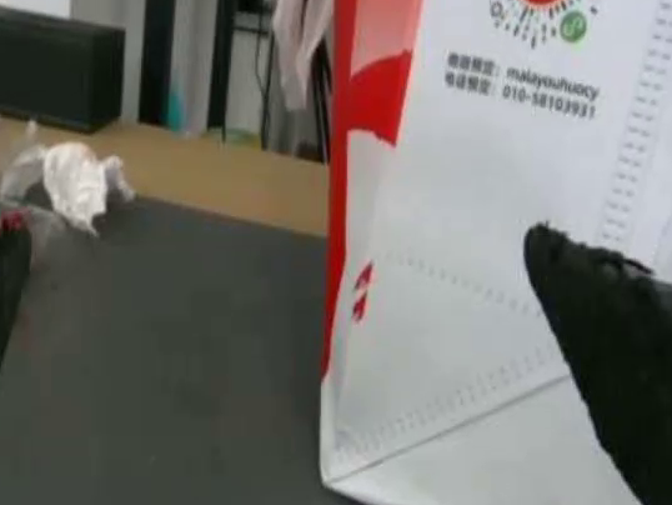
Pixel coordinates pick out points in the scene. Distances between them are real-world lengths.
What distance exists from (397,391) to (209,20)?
1.244 metres

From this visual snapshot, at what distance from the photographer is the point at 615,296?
0.108 m

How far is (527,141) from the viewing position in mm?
257

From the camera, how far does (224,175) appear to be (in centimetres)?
70.7

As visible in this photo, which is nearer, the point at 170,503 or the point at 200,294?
the point at 170,503

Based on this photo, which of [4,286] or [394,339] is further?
[394,339]

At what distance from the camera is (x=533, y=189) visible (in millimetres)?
258

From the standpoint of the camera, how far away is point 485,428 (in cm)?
27.4

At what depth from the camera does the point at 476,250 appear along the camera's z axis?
0.878ft

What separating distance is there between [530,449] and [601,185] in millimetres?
85

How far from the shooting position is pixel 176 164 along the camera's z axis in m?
0.708

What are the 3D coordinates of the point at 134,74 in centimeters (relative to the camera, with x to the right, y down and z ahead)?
(-37.1, -24.7, 107.6)

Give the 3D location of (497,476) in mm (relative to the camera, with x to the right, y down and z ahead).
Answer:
(67, 72, 274)

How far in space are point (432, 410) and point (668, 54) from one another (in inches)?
5.40

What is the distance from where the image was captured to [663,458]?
0.100 m

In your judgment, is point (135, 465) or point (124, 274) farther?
point (124, 274)

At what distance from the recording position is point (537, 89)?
0.255 metres

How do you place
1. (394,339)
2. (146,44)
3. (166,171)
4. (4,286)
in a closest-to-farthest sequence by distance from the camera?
(4,286), (394,339), (166,171), (146,44)

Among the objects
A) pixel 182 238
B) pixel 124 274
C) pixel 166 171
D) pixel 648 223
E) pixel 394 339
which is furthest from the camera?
pixel 166 171

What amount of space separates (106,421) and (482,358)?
187 mm

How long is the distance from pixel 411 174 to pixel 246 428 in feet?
0.455

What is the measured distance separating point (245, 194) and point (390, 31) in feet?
1.300

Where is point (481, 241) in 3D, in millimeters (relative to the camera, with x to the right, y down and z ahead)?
(59, -3, 267)
